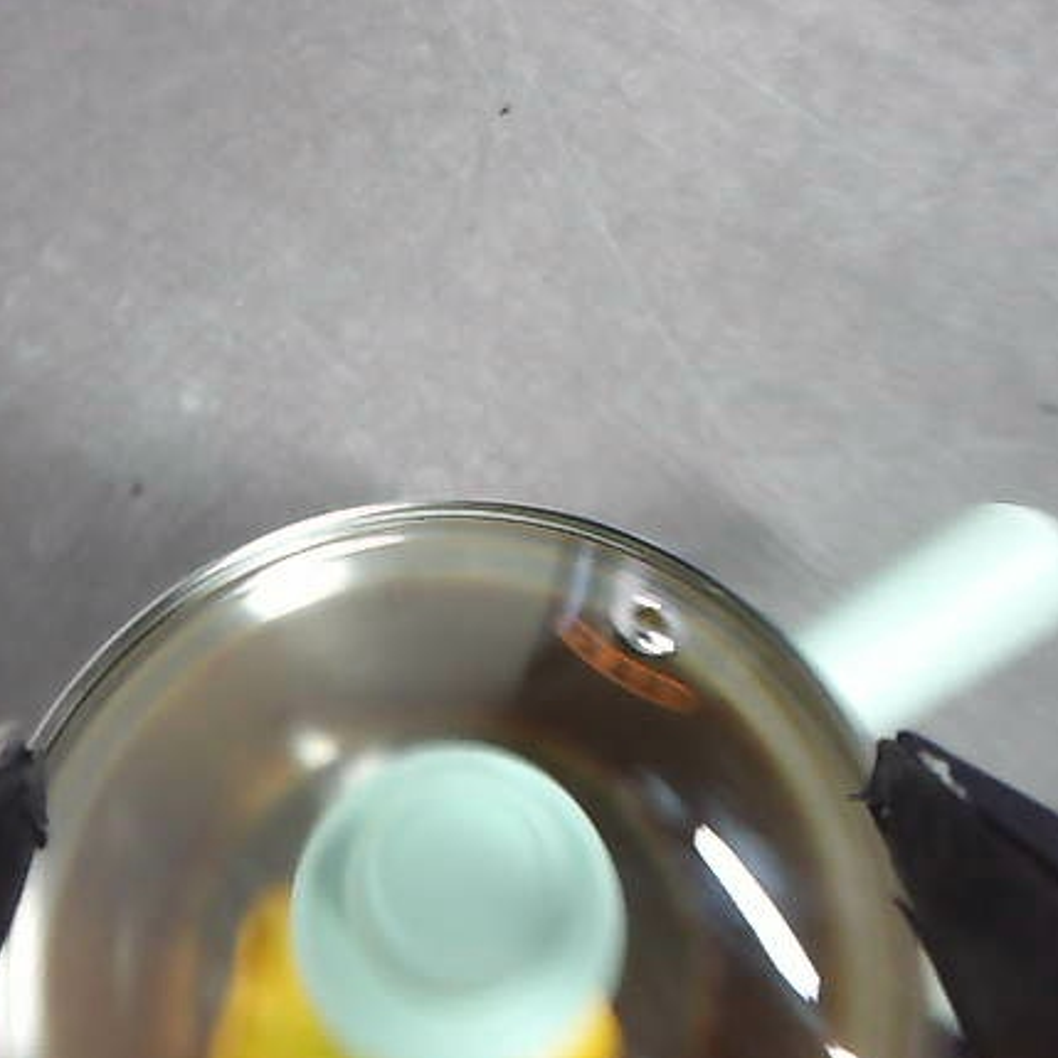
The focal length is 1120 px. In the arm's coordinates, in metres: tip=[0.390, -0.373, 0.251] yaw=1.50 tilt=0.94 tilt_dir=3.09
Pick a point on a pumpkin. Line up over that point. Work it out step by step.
Pumpkin: pixel (260, 1041)
Spot straight below the gripper: (477, 854)
Error right in the picture ≈ -0.039 m
Error up in the picture ≈ -0.014 m
Picture right, in the arm's axes = (cos(yaw), sin(yaw)) = (cos(1.50), sin(1.50)) = (0.071, 0.997)
Picture up, in the arm's axes = (-sin(yaw), cos(yaw)) = (-0.997, 0.071)
Move = error right * picture right + error up * picture up = -0.039 * (0.071, 0.997) + (-0.014) * (-0.997, 0.071) = (0.011, -0.040) m
New position = tip + move = (0.390, -0.373) + (0.011, -0.040) = (0.401, -0.413) m
Length of the move = sqrt(0.011^2 + (-0.040)^2) = 0.041 m
Lined up to begin with (within 0.02 m)? 0.041 >= 0.02, so no
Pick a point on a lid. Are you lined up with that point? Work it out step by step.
Lid: pixel (398, 627)
Spot straight below the gripper: (477, 854)
Error right in the picture ≈ -0.015 m
Error up in the picture ≈ 0.056 m
Picture right, in the arm's axes = (cos(yaw), sin(yaw)) = (cos(1.50), sin(1.50)) = (0.071, 0.997)
Picture up, in the arm's axes = (-sin(yaw), cos(yaw)) = (-0.997, 0.071)
Move = error right * picture right + error up * picture up = -0.015 * (0.071, 0.997) + 0.056 * (-0.997, 0.071) = (-0.057, -0.011) m
New position = tip + move = (0.390, -0.373) + (-0.057, -0.011) = (0.333, -0.384) m
Length of the move = sqrt((-0.057)^2 + (-0.011)^2) = 0.058 m
Lined up (within 0.02 m)? 0.058 >= 0.02, so no
